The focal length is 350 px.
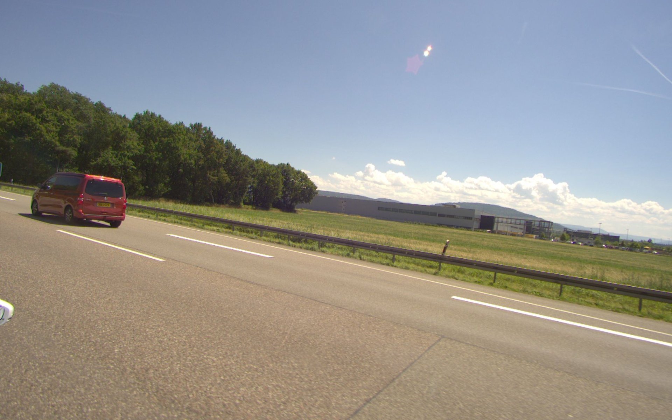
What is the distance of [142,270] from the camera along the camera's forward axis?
7031 millimetres

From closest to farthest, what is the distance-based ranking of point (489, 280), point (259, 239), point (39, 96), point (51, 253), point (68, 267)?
point (68, 267)
point (51, 253)
point (489, 280)
point (259, 239)
point (39, 96)

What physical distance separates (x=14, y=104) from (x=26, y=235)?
73.8 meters

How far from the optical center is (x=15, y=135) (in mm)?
62819

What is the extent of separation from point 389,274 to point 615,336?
19.2 feet

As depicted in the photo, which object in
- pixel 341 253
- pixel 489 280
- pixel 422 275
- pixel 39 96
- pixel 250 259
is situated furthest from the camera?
pixel 39 96

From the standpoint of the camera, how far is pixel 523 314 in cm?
745

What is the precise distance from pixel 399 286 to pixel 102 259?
6.99 meters

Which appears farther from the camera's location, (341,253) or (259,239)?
(259,239)

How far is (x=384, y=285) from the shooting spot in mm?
8941

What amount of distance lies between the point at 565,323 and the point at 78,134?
9568 centimetres

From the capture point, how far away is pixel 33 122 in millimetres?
59800

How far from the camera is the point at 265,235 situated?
21.0 metres

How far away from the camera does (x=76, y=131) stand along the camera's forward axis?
220ft

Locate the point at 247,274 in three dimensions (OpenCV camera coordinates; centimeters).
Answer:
(-207, 123, 796)

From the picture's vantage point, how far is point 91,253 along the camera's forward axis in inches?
319

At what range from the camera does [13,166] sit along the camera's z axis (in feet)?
213

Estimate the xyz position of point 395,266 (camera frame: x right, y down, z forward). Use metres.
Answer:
(2.36, 1.85, 14.10)

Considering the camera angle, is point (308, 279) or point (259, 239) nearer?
point (308, 279)

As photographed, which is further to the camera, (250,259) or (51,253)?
(250,259)

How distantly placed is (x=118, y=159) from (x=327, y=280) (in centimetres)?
8287

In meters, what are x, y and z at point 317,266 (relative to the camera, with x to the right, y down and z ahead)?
(-0.64, 1.43, 10.98)

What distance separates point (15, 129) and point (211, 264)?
79.9 m
